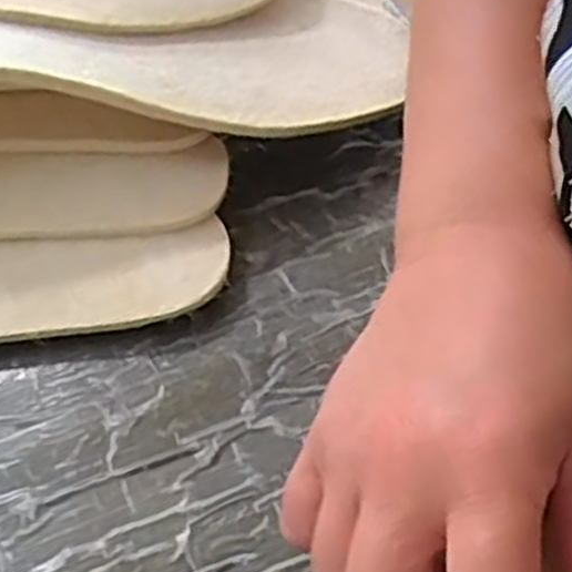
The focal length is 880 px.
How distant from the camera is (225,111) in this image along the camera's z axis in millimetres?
359

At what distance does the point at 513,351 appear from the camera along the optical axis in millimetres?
234

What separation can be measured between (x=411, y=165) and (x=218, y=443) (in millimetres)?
120

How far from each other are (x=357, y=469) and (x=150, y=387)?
113 mm

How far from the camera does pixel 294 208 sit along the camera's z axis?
38.7 cm

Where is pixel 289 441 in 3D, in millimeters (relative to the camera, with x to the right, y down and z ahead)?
(1, 57, 317)

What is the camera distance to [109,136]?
36.7 cm

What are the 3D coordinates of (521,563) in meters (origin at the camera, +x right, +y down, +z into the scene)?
(0.057, 0.068, 0.213)

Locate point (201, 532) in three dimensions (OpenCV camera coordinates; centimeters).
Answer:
(-2.9, 8.5, 29.5)

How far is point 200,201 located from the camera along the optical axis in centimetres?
36.4

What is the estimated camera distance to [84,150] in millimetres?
368

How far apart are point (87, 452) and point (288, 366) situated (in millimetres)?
82

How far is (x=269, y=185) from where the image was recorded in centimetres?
39.3

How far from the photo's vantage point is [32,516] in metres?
0.298

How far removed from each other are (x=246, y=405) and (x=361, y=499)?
3.68 inches

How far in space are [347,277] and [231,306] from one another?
0.164 ft

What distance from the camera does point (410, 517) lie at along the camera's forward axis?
227 millimetres
